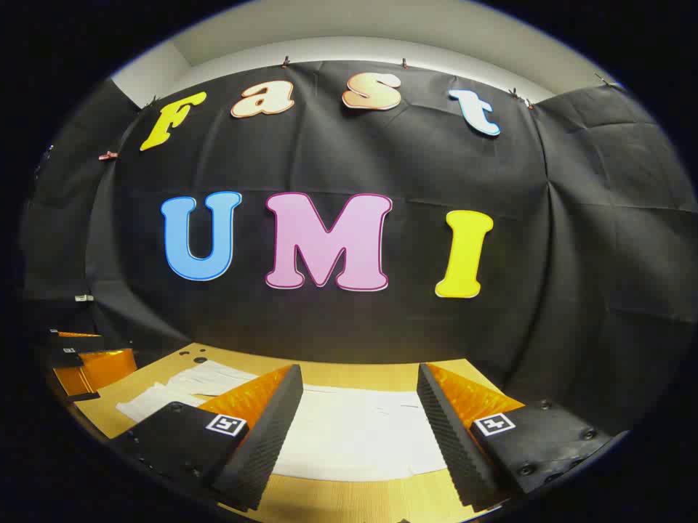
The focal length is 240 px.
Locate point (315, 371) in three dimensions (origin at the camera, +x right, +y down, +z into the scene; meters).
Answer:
(-0.109, 0.394, 0.654)

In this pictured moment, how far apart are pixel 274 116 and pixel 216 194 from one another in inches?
12.84

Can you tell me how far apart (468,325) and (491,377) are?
0.362m

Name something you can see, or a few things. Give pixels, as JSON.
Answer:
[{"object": "table", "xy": [339, 501]}]

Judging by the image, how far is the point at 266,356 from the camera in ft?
2.321

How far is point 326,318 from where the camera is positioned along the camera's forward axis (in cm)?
67.2

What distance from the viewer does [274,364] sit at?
0.667m

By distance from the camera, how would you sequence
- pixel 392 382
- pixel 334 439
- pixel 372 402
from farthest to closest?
1. pixel 392 382
2. pixel 372 402
3. pixel 334 439

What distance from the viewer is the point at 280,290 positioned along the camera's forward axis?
64.7 centimetres

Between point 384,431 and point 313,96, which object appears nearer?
point 384,431

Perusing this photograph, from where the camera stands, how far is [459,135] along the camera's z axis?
22.66 inches

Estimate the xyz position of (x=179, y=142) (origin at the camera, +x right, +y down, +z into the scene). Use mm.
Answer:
(-590, -472, 542)

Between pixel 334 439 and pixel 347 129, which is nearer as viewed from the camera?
pixel 334 439

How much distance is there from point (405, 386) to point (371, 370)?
0.141 m

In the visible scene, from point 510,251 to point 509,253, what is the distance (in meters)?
0.011

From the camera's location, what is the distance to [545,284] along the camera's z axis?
68.5cm

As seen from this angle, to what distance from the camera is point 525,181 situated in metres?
0.614

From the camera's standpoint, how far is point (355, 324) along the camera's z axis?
0.683 metres
